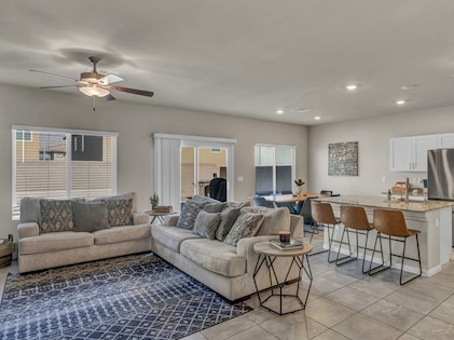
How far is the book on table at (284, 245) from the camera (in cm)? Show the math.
Edge pixels: (270, 244), (303, 242)
True size ≈ 33.1 cm
Apparent size = √((303 - 270)² + (244 - 242)²) = 33 px
Focal length ≈ 310 px
Depth = focal length × true size / apparent size = 310 × 33.1 / 33 = 310.9 cm
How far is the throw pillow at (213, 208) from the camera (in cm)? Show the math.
Edge pixels: (203, 206), (227, 206)
True size ≈ 34.2 cm
Apparent size = 227 - 203 = 24 px
Depth = focal length × true size / apparent size = 310 × 34.2 / 24 = 441.8 cm
